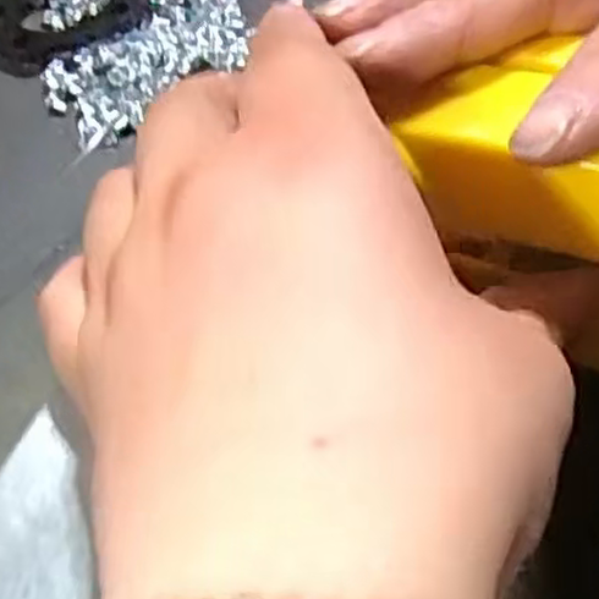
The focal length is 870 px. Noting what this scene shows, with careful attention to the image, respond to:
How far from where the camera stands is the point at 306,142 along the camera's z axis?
0.137 meters

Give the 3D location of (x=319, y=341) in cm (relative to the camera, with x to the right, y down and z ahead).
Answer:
(0.3, 0.6, 11.3)

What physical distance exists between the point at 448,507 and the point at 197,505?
0.030 meters

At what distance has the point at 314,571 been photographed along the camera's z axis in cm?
9.6

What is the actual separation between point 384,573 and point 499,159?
0.101 meters

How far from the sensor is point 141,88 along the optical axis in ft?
0.934

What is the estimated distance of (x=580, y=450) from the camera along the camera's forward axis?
9.00 inches

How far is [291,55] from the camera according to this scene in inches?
6.39

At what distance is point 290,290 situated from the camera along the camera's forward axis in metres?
0.117

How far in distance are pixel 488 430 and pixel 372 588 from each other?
0.092 feet

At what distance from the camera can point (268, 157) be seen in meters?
0.135

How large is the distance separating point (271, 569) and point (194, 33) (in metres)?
0.239

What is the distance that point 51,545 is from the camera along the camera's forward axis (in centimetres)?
16.1

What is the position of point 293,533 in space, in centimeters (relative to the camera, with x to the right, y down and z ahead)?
(-0.1, 2.7, 9.9)

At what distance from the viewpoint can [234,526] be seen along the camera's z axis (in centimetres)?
10.2

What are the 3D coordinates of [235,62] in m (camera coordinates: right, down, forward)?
(-0.022, -0.079, 0.291)

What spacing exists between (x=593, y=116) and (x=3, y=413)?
14.9 centimetres
